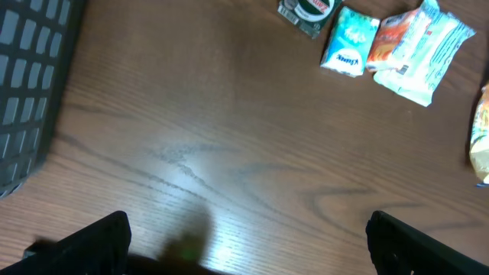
- How far is the teal packet seen at [354, 33] in front of your fingers, counting only the direction they point? (in metres)
- 0.271 m.
- Compared with the jaws, is the teal packet seen at [354, 33] on the left or the right?
- Right.
- In the gripper frame, how far must I translate up or down so I'm aligned with the teal packet seen at [354, 33]? (in metres)
- Up: 0.054 m.
